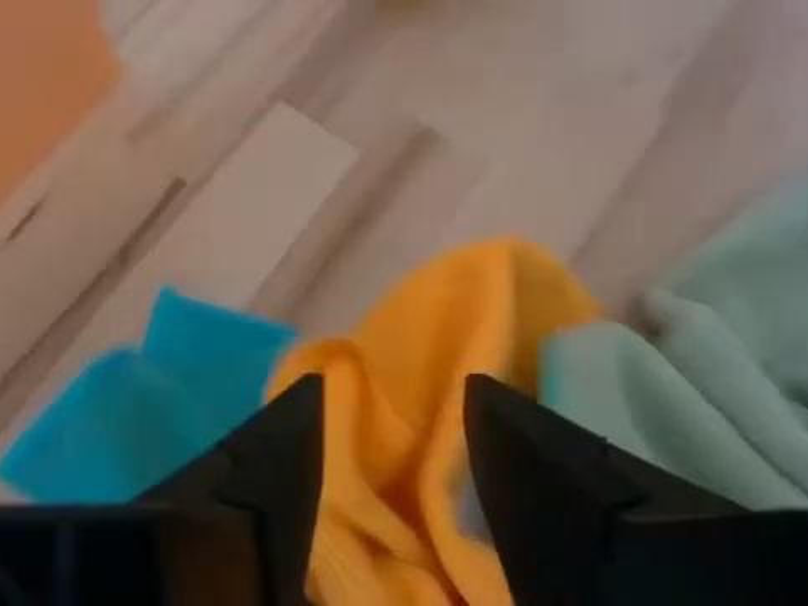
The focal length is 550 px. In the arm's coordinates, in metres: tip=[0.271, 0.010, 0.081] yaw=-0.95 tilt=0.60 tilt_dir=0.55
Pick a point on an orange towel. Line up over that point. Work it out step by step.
Orange towel: pixel (391, 421)
Where the gripper would land: (378, 419)
Gap right in the picture ≈ 0.004 m
Gap up in the picture ≈ -0.001 m
Picture right, in the arm's axes = (cos(yaw), sin(yaw)) = (cos(-0.95), sin(-0.95)) = (0.582, -0.813)
Picture up, in the arm's axes = (-sin(yaw), cos(yaw)) = (0.813, 0.582)
Move = gap right · picture right + gap up · picture up = 0.004 · (0.582, -0.813) + (-0.001) · (0.813, 0.582) = (0.002, -0.004) m
Target = tip + move = (0.271, 0.010) + (0.002, -0.004) = (0.273, 0.006) m
Length of the move = √(0.002² + (-0.004)²) = 0.004 m
Lined up before moving (within 0.02 m)? 0.004 < 0.02, so yes
